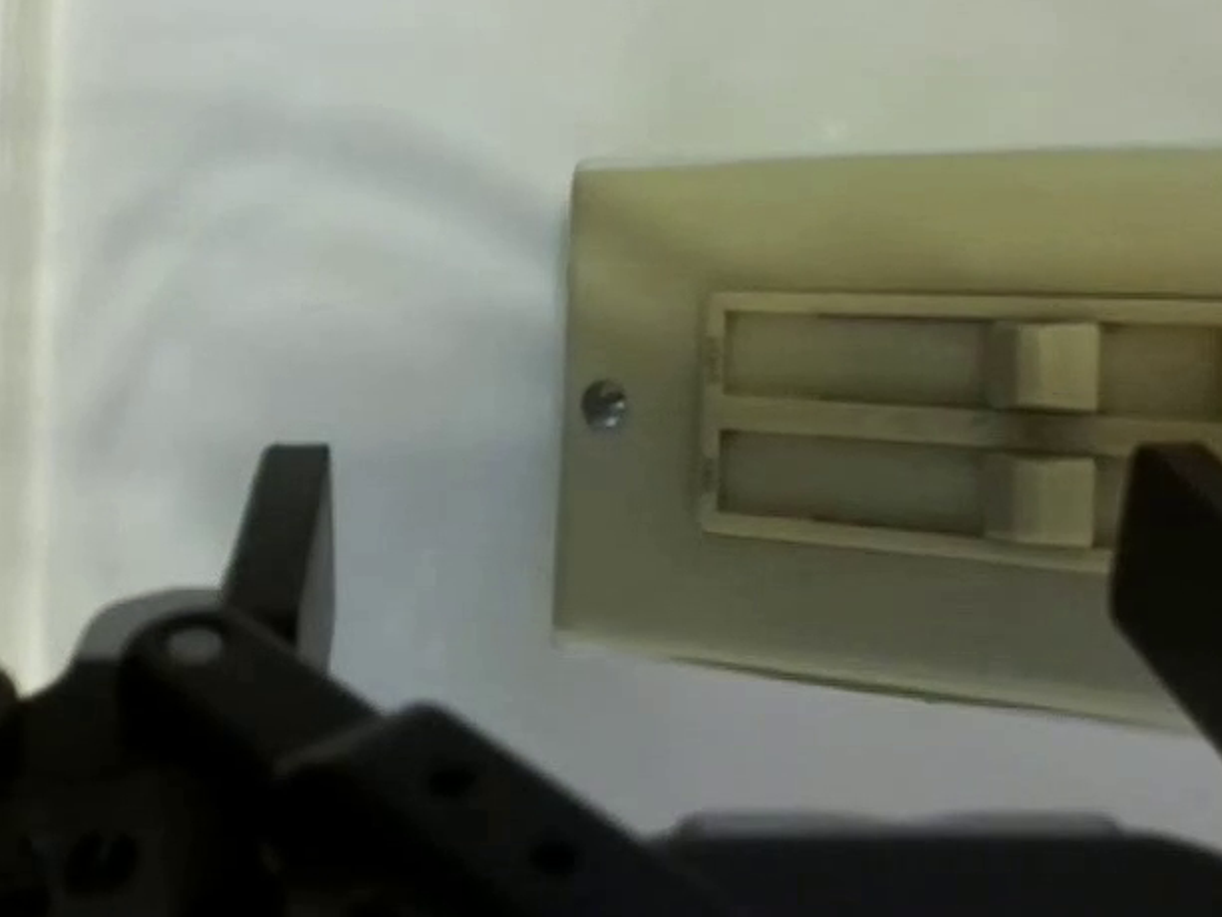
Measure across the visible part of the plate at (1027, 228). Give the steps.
Real span ≈ 7.0 cm
Edges: (1026, 152), (1026, 710)
Apparent span = 710 - 152 = 558 px
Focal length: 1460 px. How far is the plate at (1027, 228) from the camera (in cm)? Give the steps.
Distance = focal length * real span / apparent span = 1460 * 7.0 / 558 = 18.3 cm
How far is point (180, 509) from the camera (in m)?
0.296
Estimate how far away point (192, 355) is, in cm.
29.5
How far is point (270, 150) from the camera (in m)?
0.288
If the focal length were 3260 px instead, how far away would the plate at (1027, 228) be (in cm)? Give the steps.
Distance = focal length * real span / apparent span = 3260 * 7.0 / 558 = 40.9 cm
